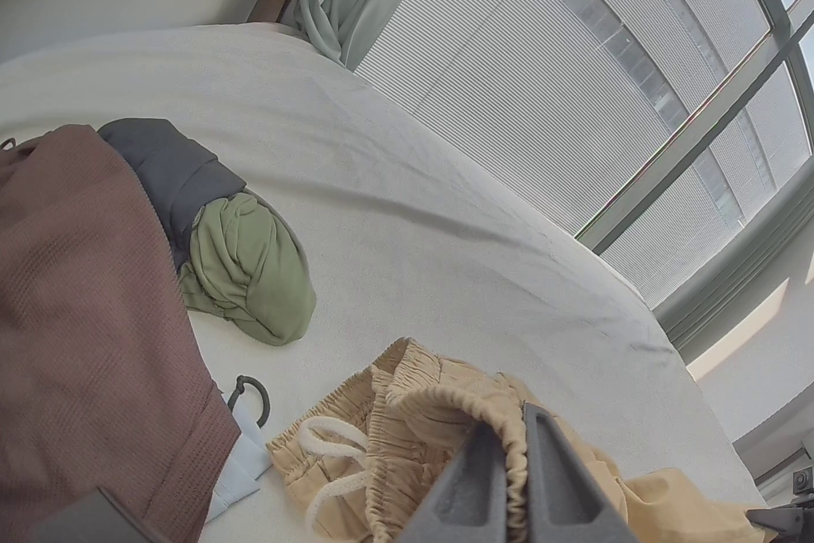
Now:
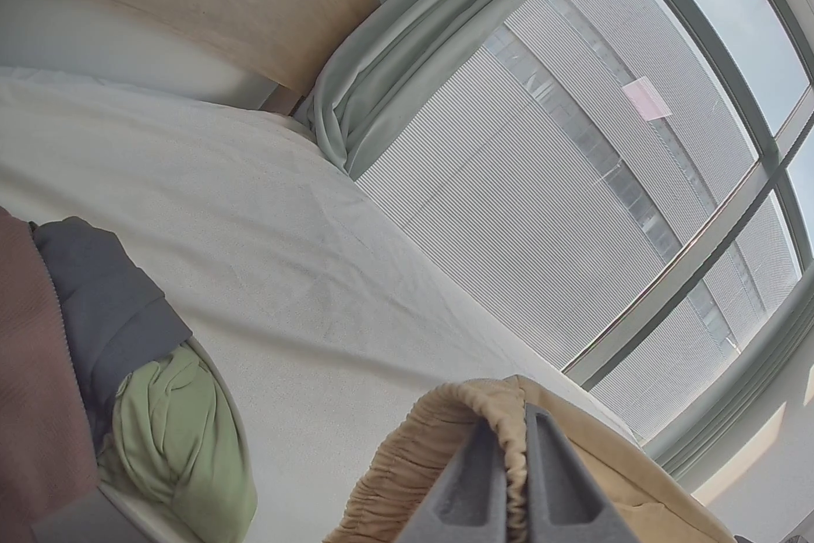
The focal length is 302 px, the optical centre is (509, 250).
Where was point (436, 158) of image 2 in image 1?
[431, 37]
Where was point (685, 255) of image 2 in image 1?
[692, 122]
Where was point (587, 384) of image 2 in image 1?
[598, 248]
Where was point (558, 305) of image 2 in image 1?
[566, 173]
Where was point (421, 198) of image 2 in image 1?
[421, 78]
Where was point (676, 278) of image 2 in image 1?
[683, 145]
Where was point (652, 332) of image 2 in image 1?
[659, 198]
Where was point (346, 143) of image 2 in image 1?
[338, 35]
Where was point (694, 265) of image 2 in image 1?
[701, 132]
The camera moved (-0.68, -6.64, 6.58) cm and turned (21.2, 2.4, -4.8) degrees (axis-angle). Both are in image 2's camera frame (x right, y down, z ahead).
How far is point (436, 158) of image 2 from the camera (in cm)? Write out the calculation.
Same point in image 1: (431, 37)
Lens distortion: too large to triangulate
Depth by eye ~ 108.2 cm
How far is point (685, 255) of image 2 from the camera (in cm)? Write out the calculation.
Same point in image 1: (692, 122)
Lens distortion: too large to triangulate
Depth by eye ~ 137.7 cm
